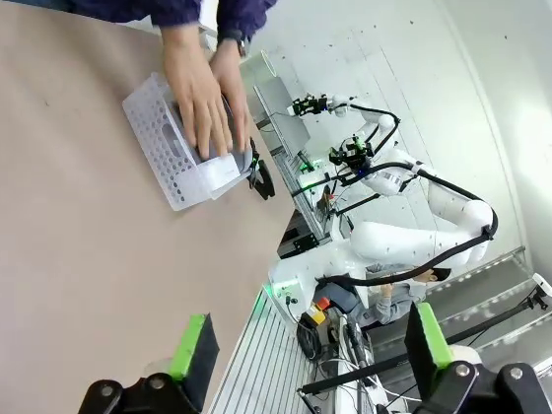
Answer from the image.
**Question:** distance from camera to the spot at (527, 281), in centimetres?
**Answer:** Roughly 268.2 cm.

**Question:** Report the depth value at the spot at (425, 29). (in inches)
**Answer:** Roughly 99.9 in.

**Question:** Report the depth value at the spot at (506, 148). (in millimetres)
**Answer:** Roughly 2590 mm.

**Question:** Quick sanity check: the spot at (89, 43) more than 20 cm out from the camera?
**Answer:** Yes.

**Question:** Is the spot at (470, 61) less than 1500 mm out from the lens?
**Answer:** No.

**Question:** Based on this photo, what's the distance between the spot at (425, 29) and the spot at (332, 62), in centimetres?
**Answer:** Roughly 85.7 cm.

